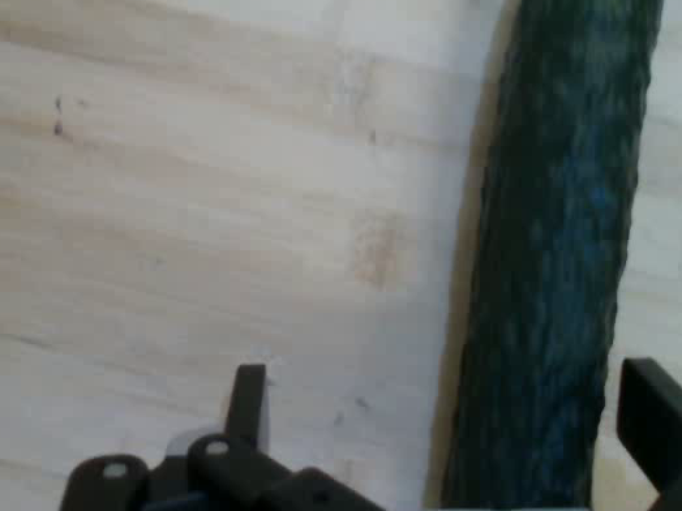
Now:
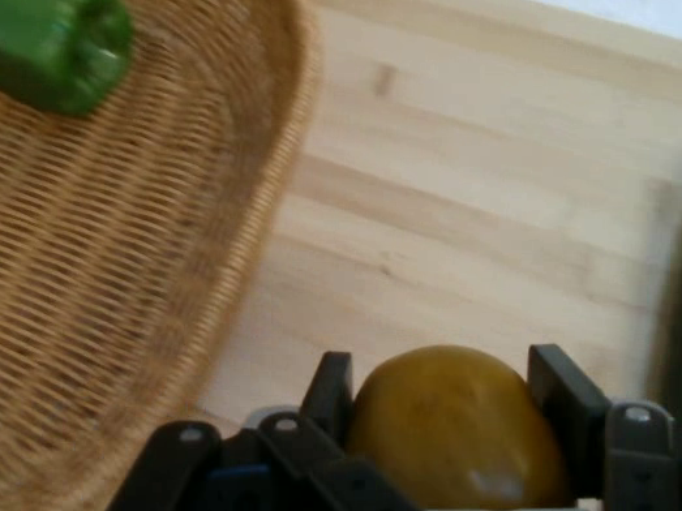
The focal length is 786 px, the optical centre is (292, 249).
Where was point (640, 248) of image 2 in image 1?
[445, 50]
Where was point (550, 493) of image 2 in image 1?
moved
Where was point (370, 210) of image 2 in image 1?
[31, 32]
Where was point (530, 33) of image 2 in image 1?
out of view
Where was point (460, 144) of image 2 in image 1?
out of view
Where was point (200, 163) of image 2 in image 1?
out of view
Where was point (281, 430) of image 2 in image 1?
on the gripper
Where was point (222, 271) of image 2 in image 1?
out of view
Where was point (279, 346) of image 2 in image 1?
out of view
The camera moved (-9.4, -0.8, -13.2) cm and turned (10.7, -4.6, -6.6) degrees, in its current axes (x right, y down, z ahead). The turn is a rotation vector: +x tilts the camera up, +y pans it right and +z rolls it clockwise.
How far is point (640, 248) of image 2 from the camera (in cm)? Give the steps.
In image 1: (445, 50)
Lens distortion: small
Corrected for the turn = (445, 50) rotated by (-10.7, 4.6, 6.6) degrees = (520, 220)
Parallax in x = 520 - 640 = -120 px
Pixels from centre = 520 - 292 = 228 px
Depth = (focal length * move right - pixels from centre * move ahead) / parallax = (786 * (-9.4) - 228 * (-13.2)) / (-120) = (-7388.4 - (-3009.6)) / (-120) = -4378.8 / (-120) = 36.5 cm
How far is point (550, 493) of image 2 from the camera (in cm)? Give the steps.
In image 1: it moved, so can't triangulate
Estimated depth ~ 14.5 cm
